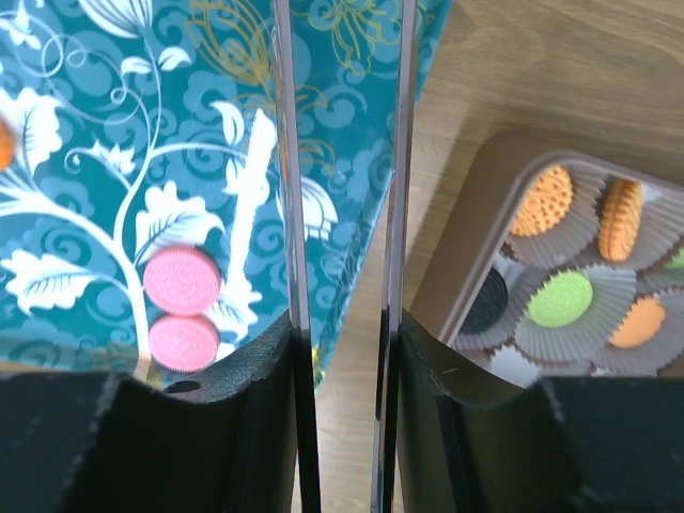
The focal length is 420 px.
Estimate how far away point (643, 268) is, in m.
0.254
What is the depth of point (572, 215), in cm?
23.9
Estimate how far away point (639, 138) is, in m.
0.241
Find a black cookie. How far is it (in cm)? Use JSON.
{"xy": [487, 309], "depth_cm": 26.8}
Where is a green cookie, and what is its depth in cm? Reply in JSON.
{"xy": [561, 301], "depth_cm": 27.8}
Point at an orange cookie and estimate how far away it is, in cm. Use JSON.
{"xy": [621, 219], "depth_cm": 22.8}
